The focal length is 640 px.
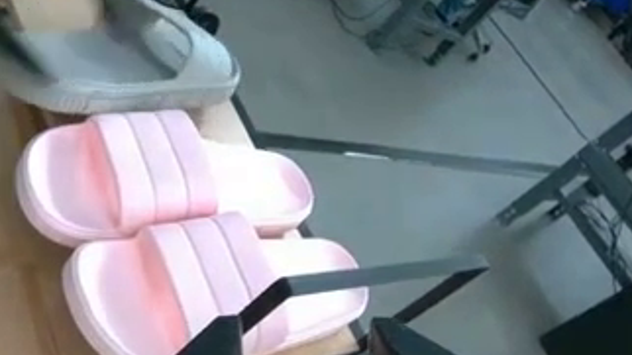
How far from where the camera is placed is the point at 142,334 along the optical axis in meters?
0.37

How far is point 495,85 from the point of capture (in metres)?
4.38

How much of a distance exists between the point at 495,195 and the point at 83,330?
3.06 metres

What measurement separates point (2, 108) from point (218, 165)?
0.596 ft

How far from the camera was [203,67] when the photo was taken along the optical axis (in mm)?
536

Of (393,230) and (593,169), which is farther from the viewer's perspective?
(593,169)

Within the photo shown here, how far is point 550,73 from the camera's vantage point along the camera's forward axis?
5.17m

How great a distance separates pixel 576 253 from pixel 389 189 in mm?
1293

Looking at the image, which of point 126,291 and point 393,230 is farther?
point 393,230

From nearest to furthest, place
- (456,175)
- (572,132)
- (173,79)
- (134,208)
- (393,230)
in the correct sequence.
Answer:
(134,208) < (173,79) < (393,230) < (456,175) < (572,132)

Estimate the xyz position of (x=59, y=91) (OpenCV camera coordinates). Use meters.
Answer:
(-0.179, -0.060, 0.440)

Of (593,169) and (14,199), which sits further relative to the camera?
(593,169)

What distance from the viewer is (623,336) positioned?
236.6 cm

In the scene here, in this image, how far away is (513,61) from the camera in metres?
4.98

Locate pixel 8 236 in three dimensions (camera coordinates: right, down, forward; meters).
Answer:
(-0.216, 0.041, 0.432)

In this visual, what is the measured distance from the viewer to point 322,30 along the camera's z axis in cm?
327.8

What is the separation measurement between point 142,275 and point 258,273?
2.88 inches

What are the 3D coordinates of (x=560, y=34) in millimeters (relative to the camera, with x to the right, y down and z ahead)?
(2067, -1209, 5774)

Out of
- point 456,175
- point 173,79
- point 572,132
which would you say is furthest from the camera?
point 572,132

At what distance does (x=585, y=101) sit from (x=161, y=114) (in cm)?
523.9

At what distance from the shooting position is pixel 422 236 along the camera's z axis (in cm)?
255.9

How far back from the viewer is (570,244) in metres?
3.41

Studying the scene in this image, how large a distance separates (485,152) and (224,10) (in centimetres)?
158.9
